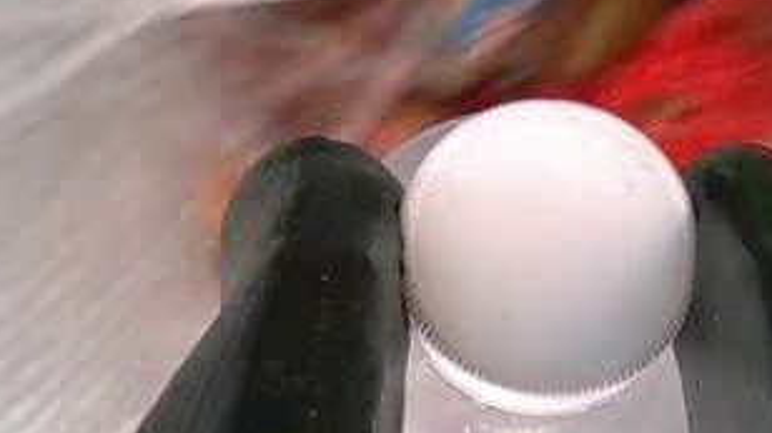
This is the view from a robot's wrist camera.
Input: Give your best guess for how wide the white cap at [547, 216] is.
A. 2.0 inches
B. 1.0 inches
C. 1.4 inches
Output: B
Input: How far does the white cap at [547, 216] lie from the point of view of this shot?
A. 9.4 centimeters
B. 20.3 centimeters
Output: A
